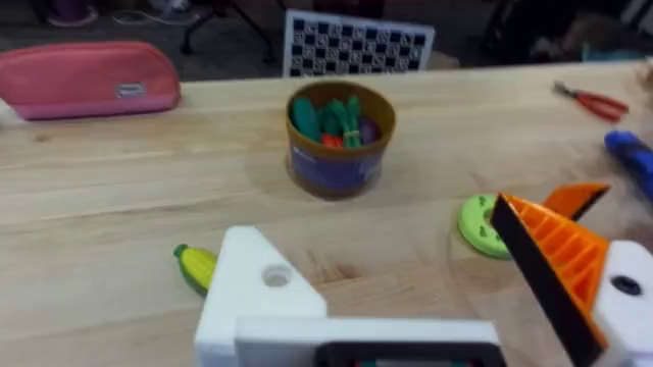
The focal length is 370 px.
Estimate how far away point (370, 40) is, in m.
1.631
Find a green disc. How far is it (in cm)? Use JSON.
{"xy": [480, 233], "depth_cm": 45.0}
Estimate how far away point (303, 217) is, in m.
0.471
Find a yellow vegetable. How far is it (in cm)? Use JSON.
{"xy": [198, 260], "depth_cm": 38.6}
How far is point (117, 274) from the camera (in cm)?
39.9
